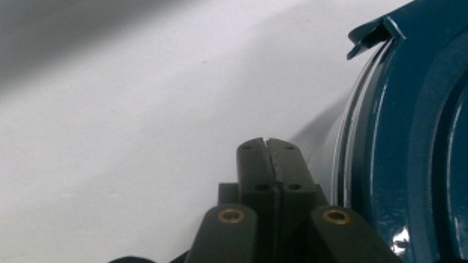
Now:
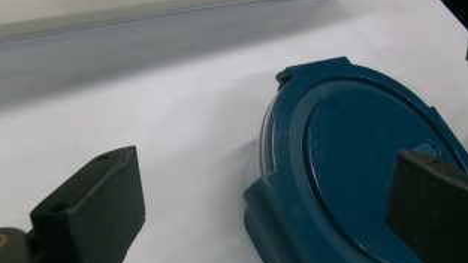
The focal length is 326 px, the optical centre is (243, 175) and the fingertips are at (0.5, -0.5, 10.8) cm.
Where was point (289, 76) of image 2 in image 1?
[384, 34]
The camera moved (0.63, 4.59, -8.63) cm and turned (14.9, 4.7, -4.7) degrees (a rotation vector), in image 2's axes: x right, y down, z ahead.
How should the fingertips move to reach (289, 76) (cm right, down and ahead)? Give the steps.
Same point in image 1: (384, 34)
Lens distortion: small
Corrected for the turn = (384, 34) rotated by (-14.9, -4.7, 4.7) degrees = (352, 139)
Disparity in x = 352 - 289 = 63 px
Pixels from centre = 352 - 243 = 109 px
Depth = (focal length * move right - pixels from centre * move ahead) / disparity = (326 * 0.63 - 109 * (-8.63)) / 63 = (205.38 - (-940.67)) / 63 = 1146.05 / 63 = 18.2 cm
Right of the camera = (x - centre x) * depth / focal length = (289 - 243) * 18.2 / 326 = 2.6 cm
Down from the camera = (y - centre y) * depth / focal length = (76 - 175) * 18.2 / 326 = -5.5 cm
From the fingertips = (right, down, depth) - fingertips = (2.6, -5.5, 18.2) - (0.5, -0.5, 10.8) = (2.1, -5.0, 7.4) cm
Between the fingers? no
